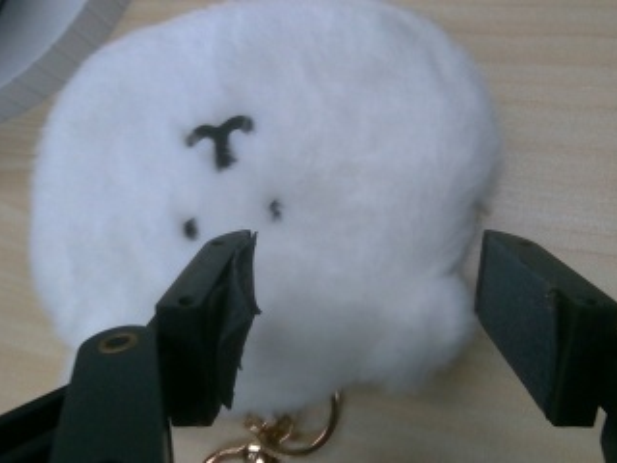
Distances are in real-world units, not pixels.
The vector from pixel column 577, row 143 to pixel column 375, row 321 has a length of 8.6 cm.
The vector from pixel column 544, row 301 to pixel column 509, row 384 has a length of 6.8 cm.
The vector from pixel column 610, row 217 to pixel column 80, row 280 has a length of 18.7 cm.
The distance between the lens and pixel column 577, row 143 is 12.8 cm.
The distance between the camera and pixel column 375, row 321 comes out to 13.4 cm.
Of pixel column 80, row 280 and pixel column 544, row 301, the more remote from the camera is pixel column 80, row 280.
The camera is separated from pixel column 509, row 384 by 12.5 cm.
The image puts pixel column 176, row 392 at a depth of 7.1 cm.
